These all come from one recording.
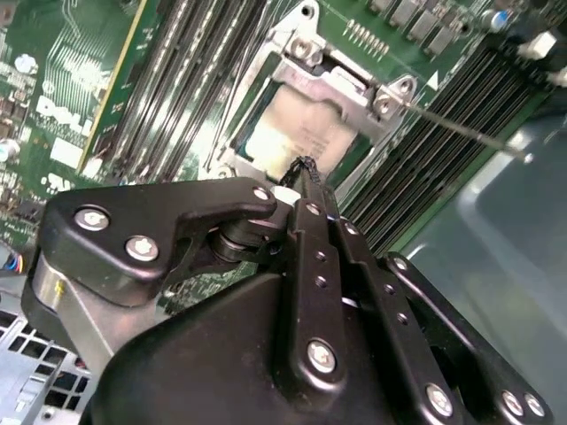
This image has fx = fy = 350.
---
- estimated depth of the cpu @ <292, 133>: 16.5 cm
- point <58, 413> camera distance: 16.3 cm
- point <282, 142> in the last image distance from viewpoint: 16.8 cm
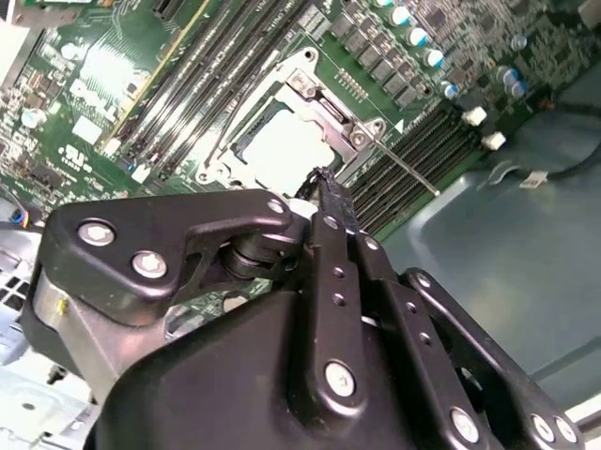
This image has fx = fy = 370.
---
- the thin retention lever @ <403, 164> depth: 23.0 cm
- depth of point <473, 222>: 21.1 cm
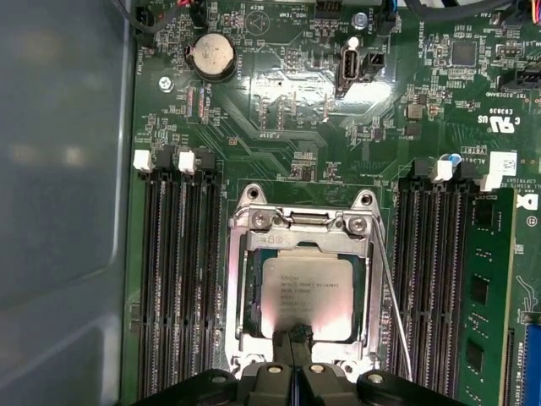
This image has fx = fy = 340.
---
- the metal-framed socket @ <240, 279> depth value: 16.5 cm
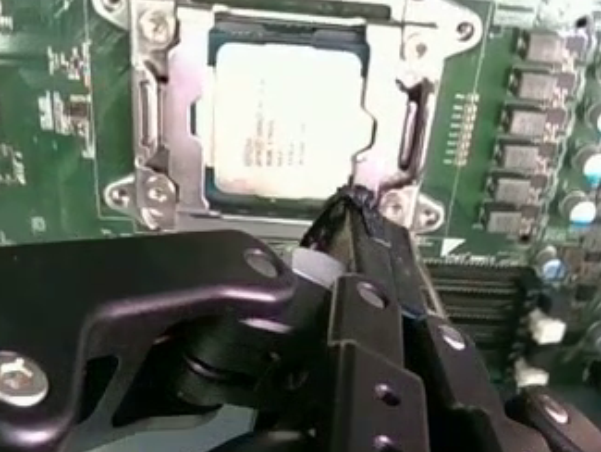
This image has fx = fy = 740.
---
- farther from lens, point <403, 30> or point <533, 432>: point <403, 30>
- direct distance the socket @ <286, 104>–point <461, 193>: 6.2 cm
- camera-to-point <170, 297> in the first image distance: 22.5 cm
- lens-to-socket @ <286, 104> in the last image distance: 20.4 cm
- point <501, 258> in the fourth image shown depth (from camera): 23.7 cm
